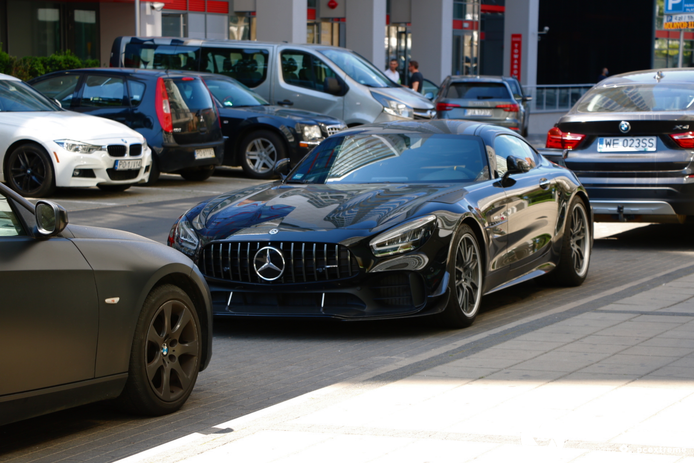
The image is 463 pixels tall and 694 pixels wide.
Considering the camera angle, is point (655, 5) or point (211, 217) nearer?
point (211, 217)

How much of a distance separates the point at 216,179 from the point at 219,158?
4.61 ft

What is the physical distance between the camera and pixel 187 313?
16.3 feet

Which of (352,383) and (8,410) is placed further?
(352,383)

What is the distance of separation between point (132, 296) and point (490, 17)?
53.4m

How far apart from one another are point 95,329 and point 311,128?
13.1m

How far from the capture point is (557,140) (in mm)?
10844

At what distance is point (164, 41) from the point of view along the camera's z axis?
20.8 metres

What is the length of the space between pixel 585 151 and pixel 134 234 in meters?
6.71

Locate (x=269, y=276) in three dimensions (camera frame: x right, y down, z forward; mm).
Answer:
(-489, 283, 6508)

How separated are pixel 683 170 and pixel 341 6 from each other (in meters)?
30.1

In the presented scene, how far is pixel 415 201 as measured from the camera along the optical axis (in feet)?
22.3

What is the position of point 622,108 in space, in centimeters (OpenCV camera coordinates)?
(282, -126, 1057)

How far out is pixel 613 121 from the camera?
1034cm

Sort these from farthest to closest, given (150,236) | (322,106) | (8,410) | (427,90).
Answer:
(427,90), (322,106), (150,236), (8,410)

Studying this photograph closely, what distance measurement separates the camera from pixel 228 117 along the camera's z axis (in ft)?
58.3

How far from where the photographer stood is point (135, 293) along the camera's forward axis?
4.58 metres

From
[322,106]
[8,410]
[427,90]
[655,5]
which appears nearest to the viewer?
[8,410]

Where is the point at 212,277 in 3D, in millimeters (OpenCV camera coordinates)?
(-874, 297, 6703)

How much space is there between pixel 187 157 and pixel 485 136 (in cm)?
874

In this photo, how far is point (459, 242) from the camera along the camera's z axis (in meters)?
6.73

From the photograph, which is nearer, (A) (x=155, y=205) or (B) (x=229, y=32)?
(A) (x=155, y=205)

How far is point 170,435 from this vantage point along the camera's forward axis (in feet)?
14.9
